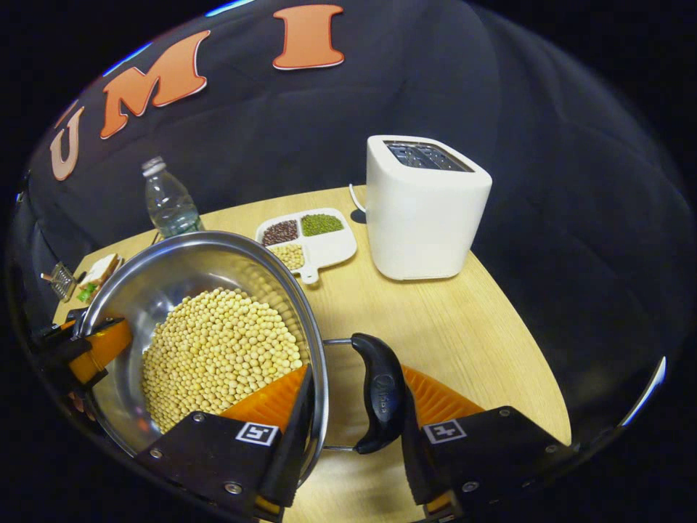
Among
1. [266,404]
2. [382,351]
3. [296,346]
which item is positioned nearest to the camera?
[266,404]

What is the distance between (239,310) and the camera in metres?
0.196

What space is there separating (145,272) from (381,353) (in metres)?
0.234

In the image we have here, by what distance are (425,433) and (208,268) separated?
222mm

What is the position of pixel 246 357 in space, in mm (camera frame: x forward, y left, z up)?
(163, 81, -85)

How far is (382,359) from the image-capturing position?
0.364 ft

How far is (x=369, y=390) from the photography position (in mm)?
97

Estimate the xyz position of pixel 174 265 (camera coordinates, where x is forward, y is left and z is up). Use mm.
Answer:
(190, 170, 1)

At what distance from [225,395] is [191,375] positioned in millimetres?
41

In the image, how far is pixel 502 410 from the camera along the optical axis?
5.7 cm

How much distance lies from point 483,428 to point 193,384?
20.4cm

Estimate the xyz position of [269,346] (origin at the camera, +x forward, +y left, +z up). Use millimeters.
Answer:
(170, 62, -75)

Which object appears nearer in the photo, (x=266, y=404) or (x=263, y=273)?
(x=266, y=404)

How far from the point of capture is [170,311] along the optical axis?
0.199 metres

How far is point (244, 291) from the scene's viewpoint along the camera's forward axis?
0.675 feet

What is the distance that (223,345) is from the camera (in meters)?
0.170

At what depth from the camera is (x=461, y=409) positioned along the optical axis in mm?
71

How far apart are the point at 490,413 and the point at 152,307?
29.2 cm

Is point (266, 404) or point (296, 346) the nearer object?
point (266, 404)

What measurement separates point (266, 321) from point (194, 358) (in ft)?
0.258

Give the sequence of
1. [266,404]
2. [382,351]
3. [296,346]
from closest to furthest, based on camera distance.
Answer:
[266,404]
[382,351]
[296,346]

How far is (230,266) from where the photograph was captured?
0.631 feet

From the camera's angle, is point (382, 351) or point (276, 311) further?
point (276, 311)
